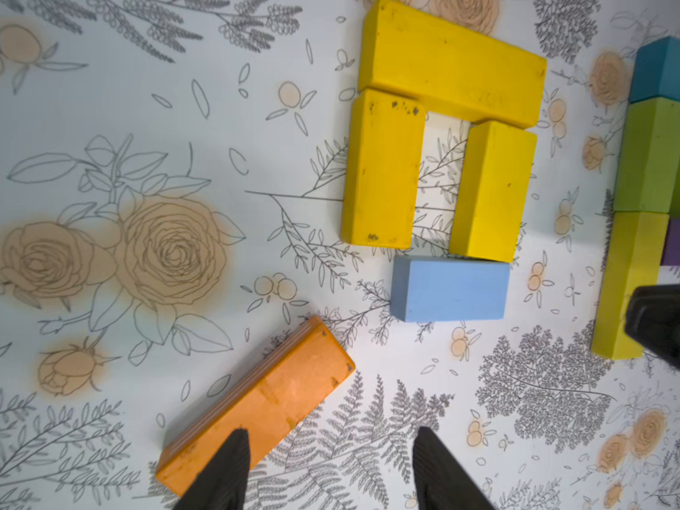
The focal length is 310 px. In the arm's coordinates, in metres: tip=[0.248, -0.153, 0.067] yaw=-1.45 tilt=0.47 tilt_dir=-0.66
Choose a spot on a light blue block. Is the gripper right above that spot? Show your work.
Light blue block: at (450, 290)
Going straight down, the gripper lands at: (296, 382)
Error right in the image: about 0.077 m
Error up in the image: about 0.033 m
Image right, in the arm's axes = (cos(yaw), sin(yaw)) = (cos(-1.45), sin(-1.45)) = (0.121, -0.993)
Image up, in the arm's axes = (-sin(yaw), cos(yaw)) = (0.993, 0.121)
Move = error right * image right + error up * image up = 0.077 * (0.121, -0.993) + 0.033 * (0.993, 0.121) = (0.042, -0.072) m
New position = tip + move = (0.248, -0.153) + (0.042, -0.072) = (0.290, -0.225) m
Length of the move = sqrt(0.042^2 + (-0.072)^2) = 0.083 m
Lined up (within 0.02 m)? 0.083 >= 0.02, so no
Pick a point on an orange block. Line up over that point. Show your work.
Orange block: at (264, 399)
Going straight down, the gripper lands at: (296, 382)
Error right in the image: about -0.014 m
Error up in the image: about -0.005 m
Image right, in the arm's axes = (cos(yaw), sin(yaw)) = (cos(-1.45), sin(-1.45)) = (0.121, -0.993)
Image up, in the arm's axes = (-sin(yaw), cos(yaw)) = (0.993, 0.121)
Move = error right * image right + error up * image up = -0.014 * (0.121, -0.993) + (-0.005) * (0.993, 0.121) = (-0.007, 0.013) m
New position = tip + move = (0.248, -0.153) + (-0.007, 0.013) = (0.241, -0.140) m
Length of the move = sqrt((-0.007)^2 + 0.013^2) = 0.015 m
Lined up to begin with (within 0.02 m)? 0.015 < 0.02, so yes
